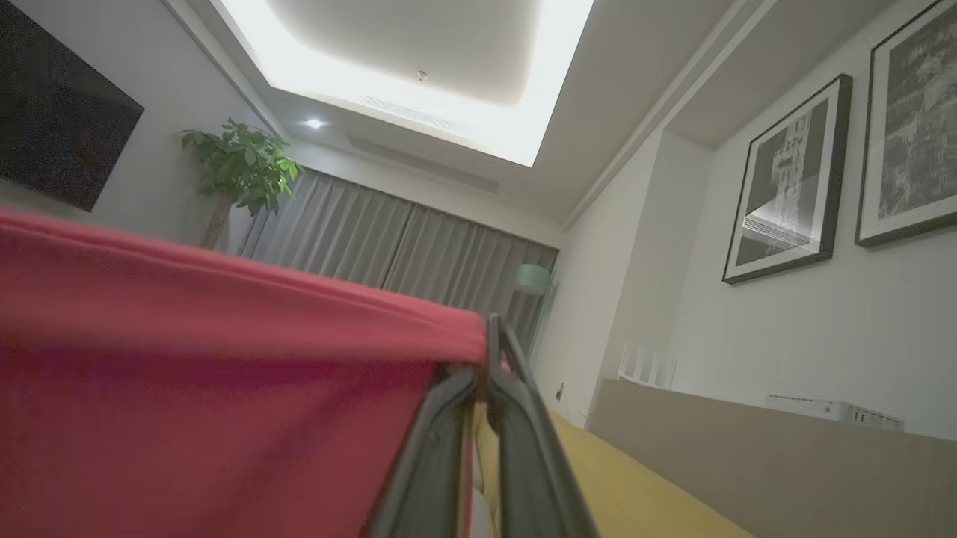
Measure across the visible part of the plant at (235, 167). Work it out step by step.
Real size ≈ 57.8 cm
Edge pixels: (223, 197), (253, 128)
Size in pixels = √((253 − 223)² + (197 − 128)²) = 75 px
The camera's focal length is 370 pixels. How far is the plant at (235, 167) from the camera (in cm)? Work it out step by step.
Distance from the camera = focal length × real size ÷ size in pixels = 370 × 57.8 ÷ 75 = 285.1 cm
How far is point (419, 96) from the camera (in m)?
2.806
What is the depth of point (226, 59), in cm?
260.1
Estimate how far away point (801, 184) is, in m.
1.114
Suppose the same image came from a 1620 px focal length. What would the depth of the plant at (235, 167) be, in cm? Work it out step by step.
Distance from the camera = focal length × real size ÷ size in pixels = 1620 × 57.8 ÷ 75 = 1248.5 cm
